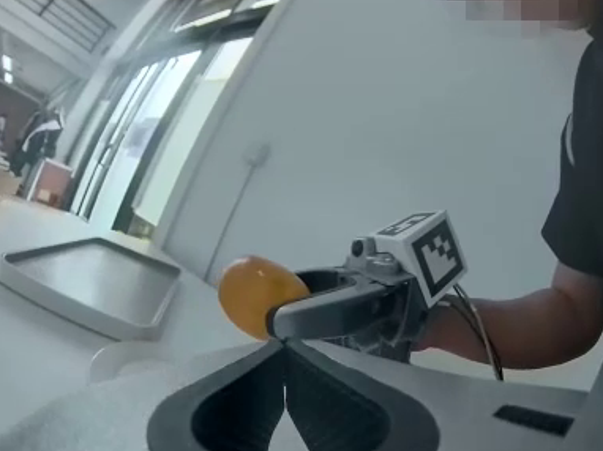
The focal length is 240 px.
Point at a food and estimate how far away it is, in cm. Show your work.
Position in the image: (258, 289)
Opposite edges: (230, 321), (282, 266)
Size in pixels = sqrt((282 - 230)^2 + (321 - 266)^2) = 76 px
Actual size ≈ 6.3 cm
Depth = focal length * actual size / size in pixels = 240 * 6.3 / 76 = 19.9 cm
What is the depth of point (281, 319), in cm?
15.7
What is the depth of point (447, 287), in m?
0.180
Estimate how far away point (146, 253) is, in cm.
81.2
